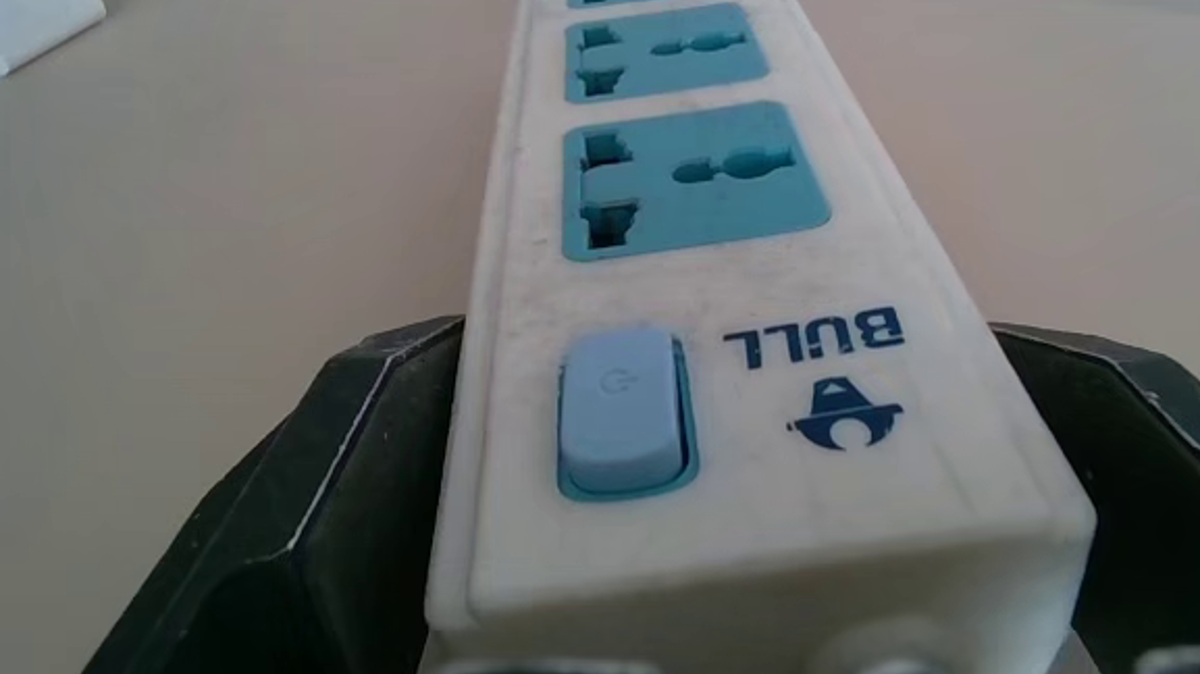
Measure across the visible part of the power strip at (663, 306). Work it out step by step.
True size ~ 5.4 cm
Opposite edges: (475, 279), (1004, 357)
Size in the image = sqrt((1004 - 475)**2 + (357 - 279)**2) = 535 px
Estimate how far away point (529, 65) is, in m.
0.132
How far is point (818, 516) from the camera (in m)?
0.063
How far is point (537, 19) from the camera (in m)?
0.147
